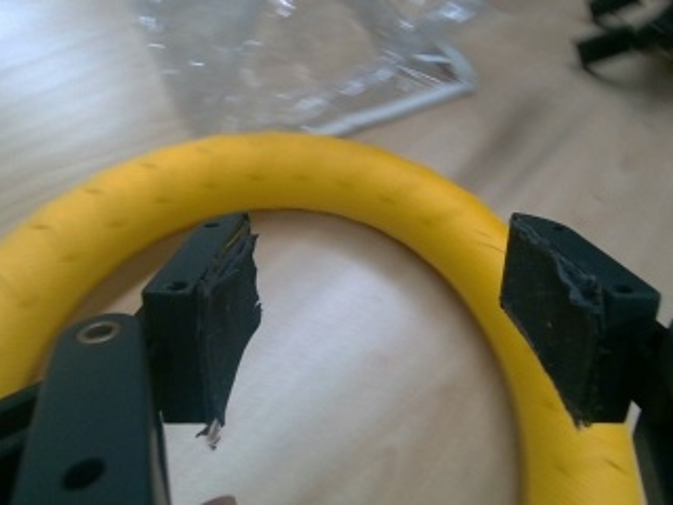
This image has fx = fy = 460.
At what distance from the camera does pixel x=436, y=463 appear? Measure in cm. Approximately 19.7 cm.
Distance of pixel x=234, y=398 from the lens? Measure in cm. Approximately 20.4 cm.
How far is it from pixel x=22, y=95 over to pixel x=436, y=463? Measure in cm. Approximately 32.3 cm.
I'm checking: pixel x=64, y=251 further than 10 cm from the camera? Yep.
